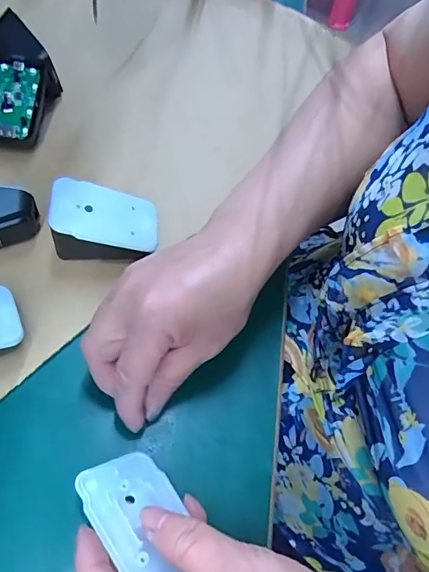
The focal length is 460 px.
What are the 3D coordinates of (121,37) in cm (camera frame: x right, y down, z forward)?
(-9.0, -23.5, 44.8)

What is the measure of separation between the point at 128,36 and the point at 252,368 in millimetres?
344

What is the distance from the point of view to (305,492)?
11.71 inches

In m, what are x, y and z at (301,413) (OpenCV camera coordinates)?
(0.056, 0.084, 0.300)

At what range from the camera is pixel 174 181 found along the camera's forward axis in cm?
46.3

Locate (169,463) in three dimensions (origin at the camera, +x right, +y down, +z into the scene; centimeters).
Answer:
(-2.6, 10.2, 25.4)

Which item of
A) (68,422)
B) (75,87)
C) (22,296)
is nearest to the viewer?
(68,422)

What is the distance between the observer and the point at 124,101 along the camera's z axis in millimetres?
423

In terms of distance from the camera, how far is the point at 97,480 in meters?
0.23

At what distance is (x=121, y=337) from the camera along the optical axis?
0.24 meters

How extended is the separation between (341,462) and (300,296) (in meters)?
0.12

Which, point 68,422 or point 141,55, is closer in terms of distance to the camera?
point 68,422

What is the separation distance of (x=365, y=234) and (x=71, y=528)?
217 millimetres

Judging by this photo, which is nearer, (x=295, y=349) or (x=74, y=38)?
(x=295, y=349)

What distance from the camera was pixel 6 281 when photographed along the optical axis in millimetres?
293

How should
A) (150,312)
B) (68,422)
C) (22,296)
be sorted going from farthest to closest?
1. (22,296)
2. (68,422)
3. (150,312)

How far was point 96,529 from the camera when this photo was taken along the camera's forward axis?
0.21 metres

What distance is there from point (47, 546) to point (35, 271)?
0.17 metres

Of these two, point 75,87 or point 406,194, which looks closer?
point 406,194

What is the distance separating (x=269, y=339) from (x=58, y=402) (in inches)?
5.69

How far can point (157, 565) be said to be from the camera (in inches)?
7.73

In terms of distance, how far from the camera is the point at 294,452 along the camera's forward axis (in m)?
0.30

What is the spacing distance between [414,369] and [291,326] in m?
0.13
